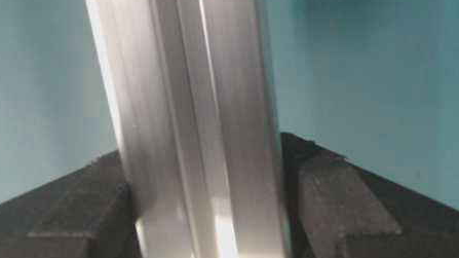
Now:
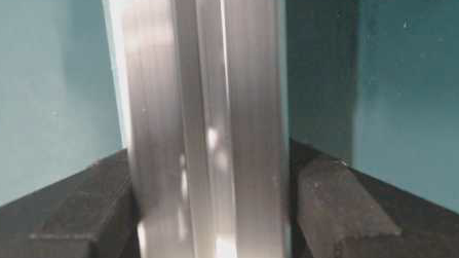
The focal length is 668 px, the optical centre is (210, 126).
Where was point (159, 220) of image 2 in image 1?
moved
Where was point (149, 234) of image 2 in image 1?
moved
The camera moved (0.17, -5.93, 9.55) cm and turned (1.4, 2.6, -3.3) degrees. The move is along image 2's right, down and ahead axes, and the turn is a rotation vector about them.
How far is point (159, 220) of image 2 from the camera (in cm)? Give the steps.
Match in image 1: it moved, so can't triangulate
Estimated depth ≈ 12.2 cm
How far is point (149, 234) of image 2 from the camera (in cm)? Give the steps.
Match in image 1: it moved, so can't triangulate
Estimated depth ≈ 12.3 cm
